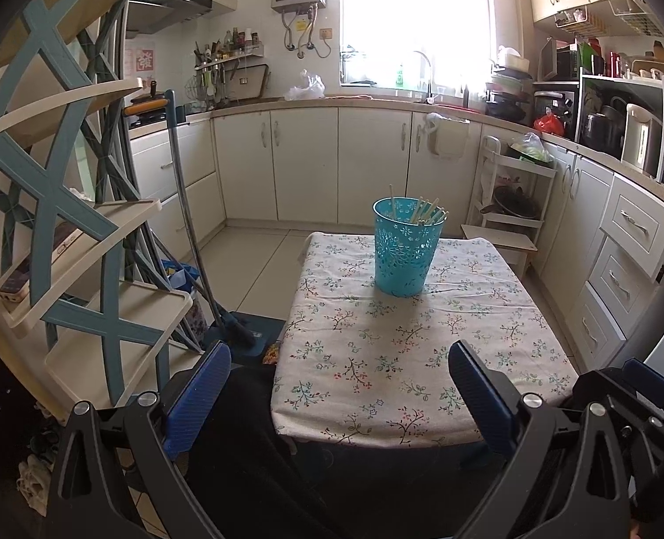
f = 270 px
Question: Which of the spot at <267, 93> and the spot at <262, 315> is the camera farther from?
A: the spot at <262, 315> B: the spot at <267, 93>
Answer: B

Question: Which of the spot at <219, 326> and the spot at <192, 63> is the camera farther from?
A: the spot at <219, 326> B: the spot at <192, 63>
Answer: B

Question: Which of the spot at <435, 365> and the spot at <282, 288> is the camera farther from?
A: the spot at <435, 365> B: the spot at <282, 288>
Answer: B

